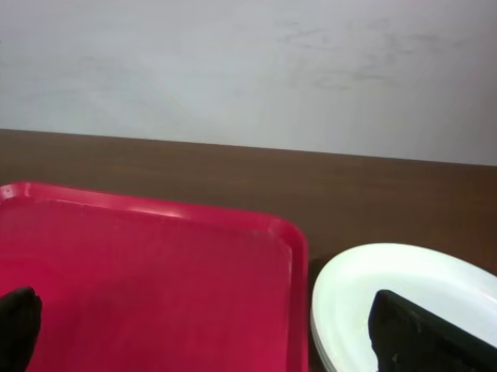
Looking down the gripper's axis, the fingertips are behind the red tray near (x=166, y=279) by 19.4 centimeters.
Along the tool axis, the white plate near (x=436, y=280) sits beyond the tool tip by 17.7 centimeters.
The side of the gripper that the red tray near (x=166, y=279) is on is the left.
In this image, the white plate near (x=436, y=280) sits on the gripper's right.
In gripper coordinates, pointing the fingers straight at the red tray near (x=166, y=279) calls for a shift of 3.6 centimeters left and 15.9 centimeters down.
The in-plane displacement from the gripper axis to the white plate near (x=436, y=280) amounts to 21.4 centimeters right and 14.5 centimeters down.
